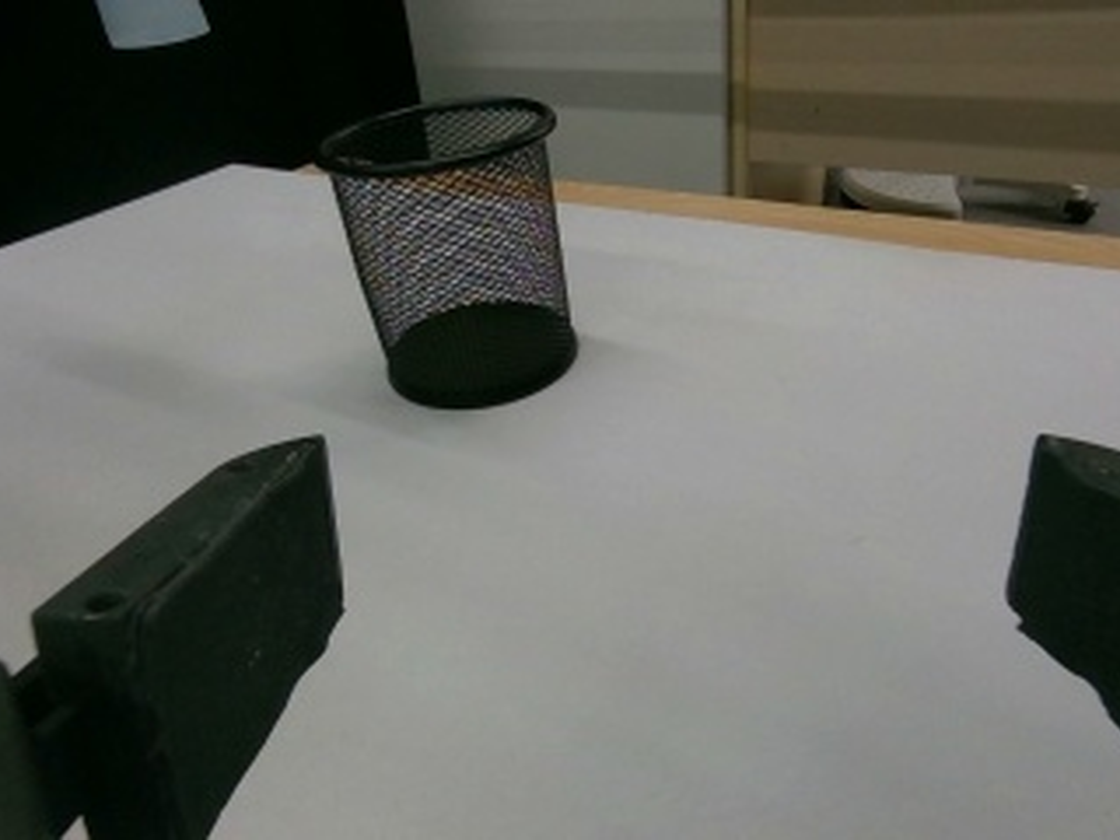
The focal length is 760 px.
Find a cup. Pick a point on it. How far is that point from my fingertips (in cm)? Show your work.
Where the fingertips would meet: at (667, 463), depth: about 11.2 cm
Cup: at (435, 166), depth: about 24.6 cm
Ahead = object depth - fingertip depth = 24.6 - 11.2 = 13.4 cm
Right of the fingertips: about -6.4 cm
Down from the fingertips: about -8.8 cm
Distance = sqrt(ahead^2 + right^2 + down^2) = sqrt(13.4^2 + (-6.4)^2 + (-8.8)^2) = 17.3 cm
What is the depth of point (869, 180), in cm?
196.6
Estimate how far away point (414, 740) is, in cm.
18.3
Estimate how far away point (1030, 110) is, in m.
1.226
